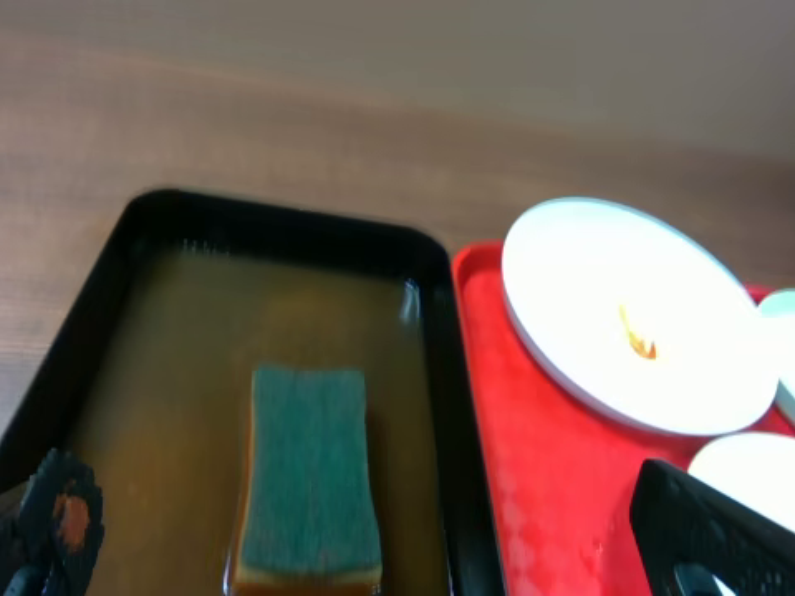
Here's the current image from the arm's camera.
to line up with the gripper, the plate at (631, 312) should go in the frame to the left.
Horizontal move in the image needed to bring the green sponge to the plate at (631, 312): right.
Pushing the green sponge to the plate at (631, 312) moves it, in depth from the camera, farther
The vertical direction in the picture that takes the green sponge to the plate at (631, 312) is up.
